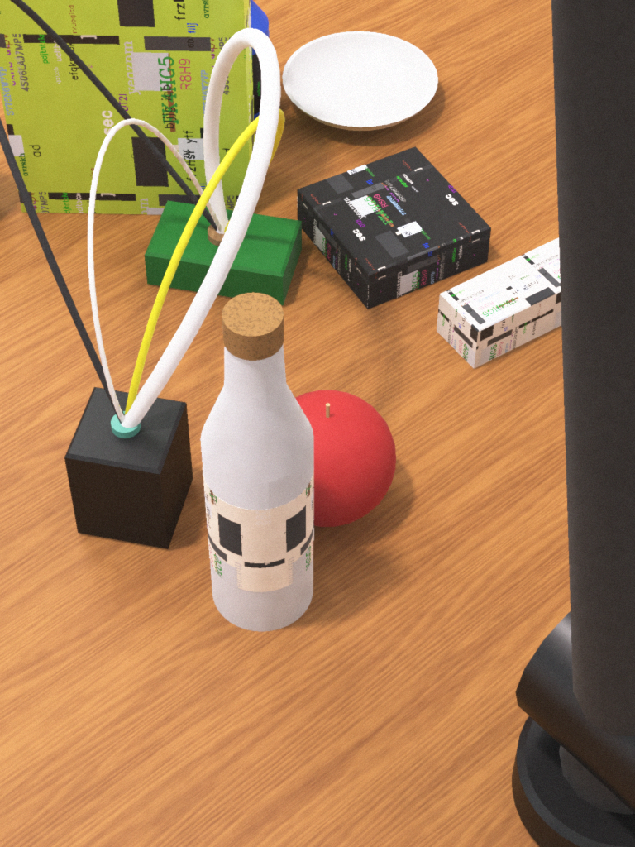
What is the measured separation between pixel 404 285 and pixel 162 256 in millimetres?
168

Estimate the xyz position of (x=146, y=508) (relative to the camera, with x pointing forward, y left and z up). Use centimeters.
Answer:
(94.3, 10.0, -5.0)

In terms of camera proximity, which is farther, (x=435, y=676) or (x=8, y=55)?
(x=8, y=55)

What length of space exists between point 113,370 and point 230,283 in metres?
0.10

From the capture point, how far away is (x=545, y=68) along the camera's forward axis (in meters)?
1.29

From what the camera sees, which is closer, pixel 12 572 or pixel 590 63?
pixel 590 63

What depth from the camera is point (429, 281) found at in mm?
1120

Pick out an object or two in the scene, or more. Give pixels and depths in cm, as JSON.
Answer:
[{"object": "box", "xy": [393, 227], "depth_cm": 111.3}, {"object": "bowl", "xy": [360, 80], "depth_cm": 127.1}]

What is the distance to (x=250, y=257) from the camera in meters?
1.10

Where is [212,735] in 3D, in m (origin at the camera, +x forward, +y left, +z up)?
(0.888, 0.058, -0.173)

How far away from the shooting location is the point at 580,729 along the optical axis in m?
0.77

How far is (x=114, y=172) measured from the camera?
114.1cm

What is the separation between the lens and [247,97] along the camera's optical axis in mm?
1095

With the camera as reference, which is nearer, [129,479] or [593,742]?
[593,742]

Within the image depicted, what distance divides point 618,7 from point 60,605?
635 millimetres

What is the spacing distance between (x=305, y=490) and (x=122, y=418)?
0.436 ft

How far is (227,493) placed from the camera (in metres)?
0.84

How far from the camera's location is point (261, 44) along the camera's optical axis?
0.88 metres
